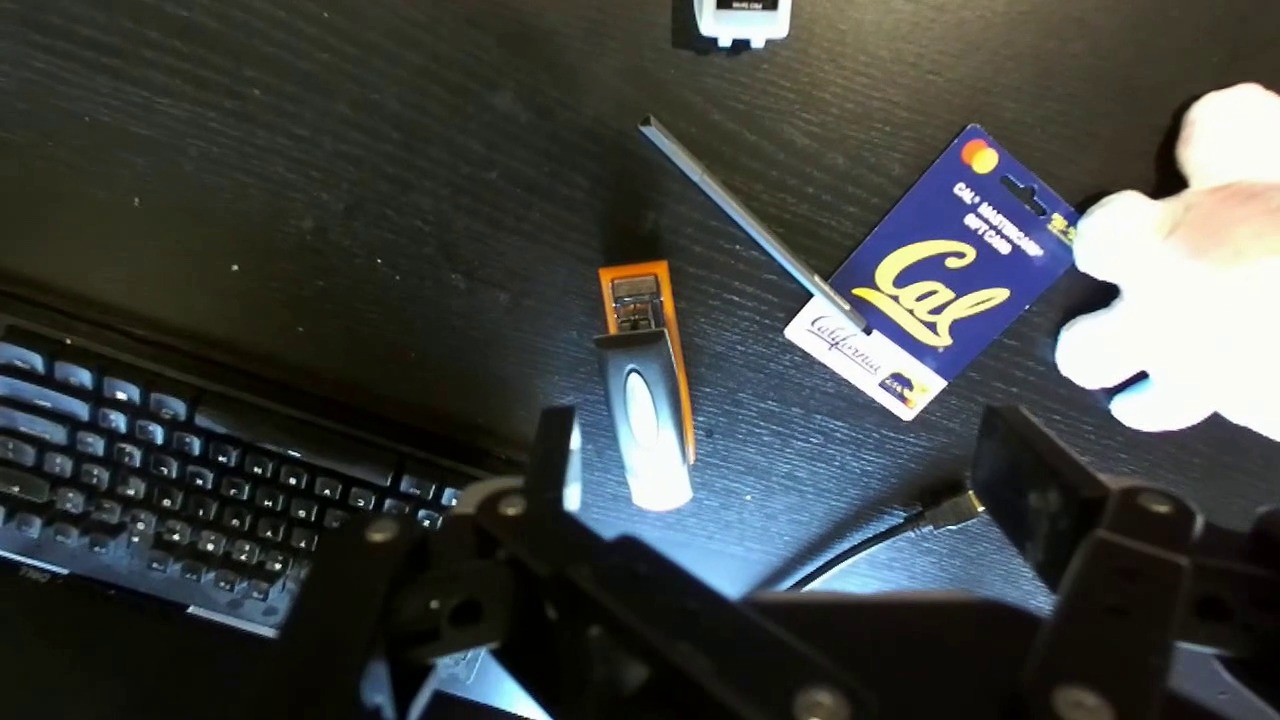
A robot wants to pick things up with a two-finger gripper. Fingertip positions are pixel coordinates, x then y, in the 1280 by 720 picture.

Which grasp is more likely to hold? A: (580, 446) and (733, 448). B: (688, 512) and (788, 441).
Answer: A

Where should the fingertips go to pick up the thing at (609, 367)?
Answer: [[597, 416], [705, 404]]

